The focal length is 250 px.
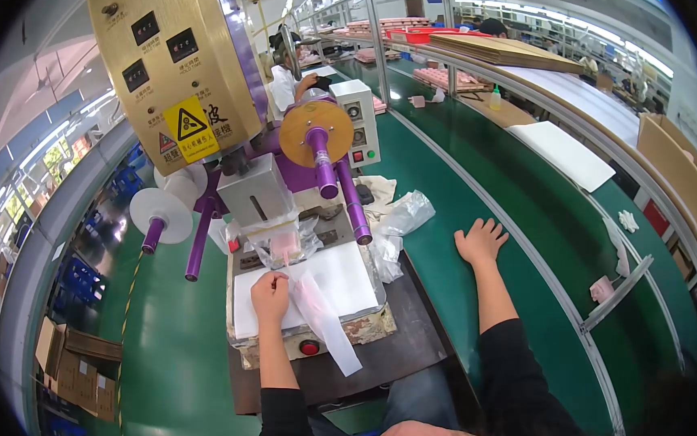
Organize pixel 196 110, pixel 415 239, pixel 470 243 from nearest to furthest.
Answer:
pixel 196 110 < pixel 470 243 < pixel 415 239

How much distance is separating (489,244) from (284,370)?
0.55 metres

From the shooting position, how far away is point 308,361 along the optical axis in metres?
0.51

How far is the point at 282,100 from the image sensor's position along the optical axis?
4.798 feet

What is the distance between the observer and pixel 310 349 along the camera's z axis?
19.63 inches

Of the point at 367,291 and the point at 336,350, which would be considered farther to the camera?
the point at 367,291

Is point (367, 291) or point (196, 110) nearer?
point (196, 110)

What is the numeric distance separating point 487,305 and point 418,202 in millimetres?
312

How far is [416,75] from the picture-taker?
5.293 feet

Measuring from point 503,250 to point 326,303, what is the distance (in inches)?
17.91

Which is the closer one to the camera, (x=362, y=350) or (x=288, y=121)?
(x=288, y=121)

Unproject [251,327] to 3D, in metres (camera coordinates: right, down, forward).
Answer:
(-0.226, 0.252, 0.508)

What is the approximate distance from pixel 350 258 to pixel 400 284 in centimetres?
15.4

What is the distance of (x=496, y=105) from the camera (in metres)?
1.08

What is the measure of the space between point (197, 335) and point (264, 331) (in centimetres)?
192.9

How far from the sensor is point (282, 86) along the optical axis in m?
1.44

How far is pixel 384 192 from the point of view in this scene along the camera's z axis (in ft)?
2.47

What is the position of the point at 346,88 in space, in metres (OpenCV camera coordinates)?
(-0.004, -0.294, 0.512)

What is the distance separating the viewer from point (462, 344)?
17.14 inches

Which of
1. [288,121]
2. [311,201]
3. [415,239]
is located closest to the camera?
[288,121]

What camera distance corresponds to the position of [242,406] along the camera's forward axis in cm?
44.4

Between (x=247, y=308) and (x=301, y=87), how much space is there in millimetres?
1531

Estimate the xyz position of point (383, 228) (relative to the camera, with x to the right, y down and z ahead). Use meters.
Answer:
(0.095, 0.028, 0.669)
